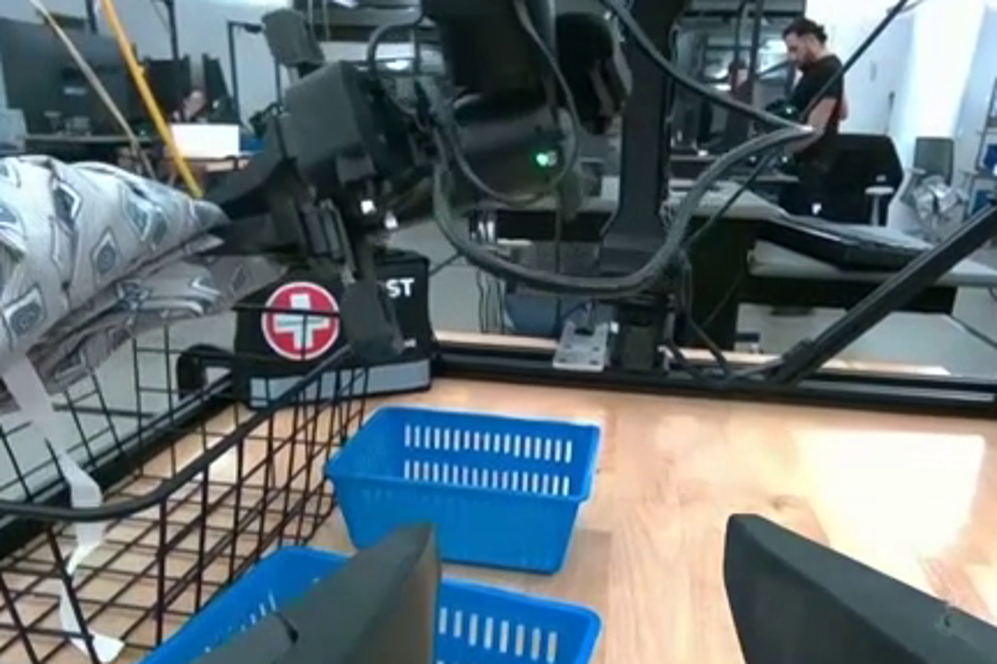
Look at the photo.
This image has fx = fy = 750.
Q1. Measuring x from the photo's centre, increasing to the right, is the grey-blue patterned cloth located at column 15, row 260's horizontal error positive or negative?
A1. negative

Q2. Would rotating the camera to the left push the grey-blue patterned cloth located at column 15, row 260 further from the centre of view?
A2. no

